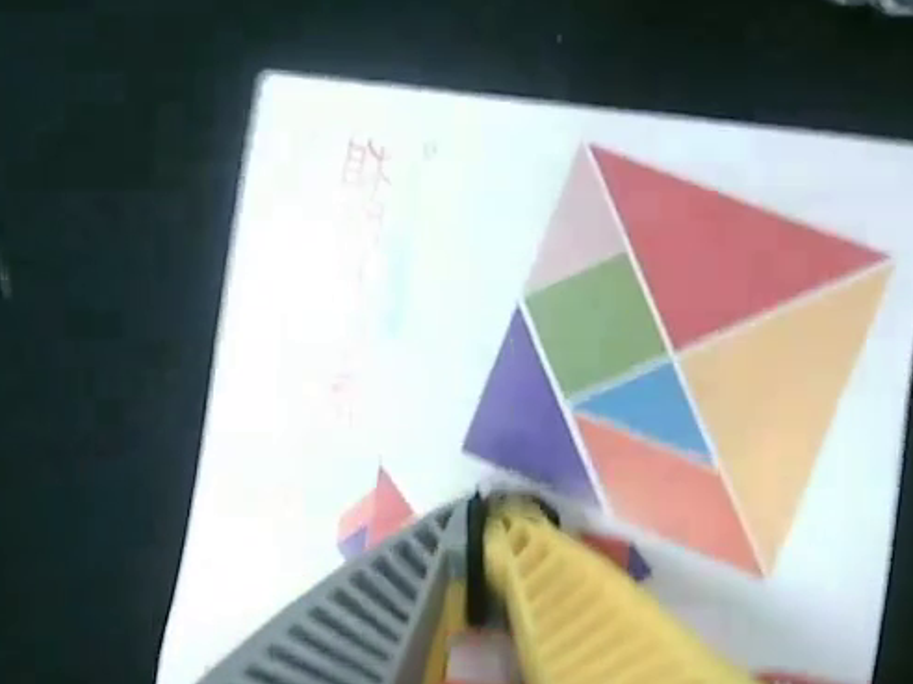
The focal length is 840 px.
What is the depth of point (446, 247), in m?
0.15
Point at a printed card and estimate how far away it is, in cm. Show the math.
Position in the image: (320, 325)
Opposite edges: (211, 388), (899, 464)
Size in pixels = √((899 − 211)² + (464 − 388)²) = 692 px
Physical size ≈ 12.1 cm
Depth = focal length × physical size / size in pixels = 840 × 12.1 / 692 = 14.7 cm
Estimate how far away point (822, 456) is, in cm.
14.1
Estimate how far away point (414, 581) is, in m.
0.11
